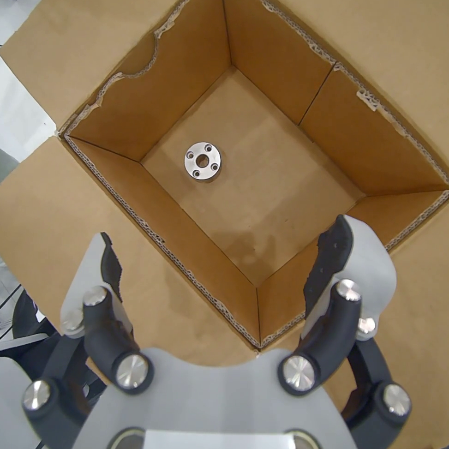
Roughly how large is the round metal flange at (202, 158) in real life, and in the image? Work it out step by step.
Physical span ~ 6.0 cm
Edges: (202, 141), (202, 181)
Apparent span = 181 - 141 = 40 px
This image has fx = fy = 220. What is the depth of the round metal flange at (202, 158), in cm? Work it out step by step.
Depth = focal length * physical span / apparent span = 220 * 6.0 / 40 = 33.0 cm
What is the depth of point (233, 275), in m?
0.311
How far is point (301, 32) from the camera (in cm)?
18.2
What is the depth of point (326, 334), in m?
0.067
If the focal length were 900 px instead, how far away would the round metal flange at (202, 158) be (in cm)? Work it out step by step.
Depth = focal length * physical span / apparent span = 900 * 6.0 / 40 = 135.0 cm
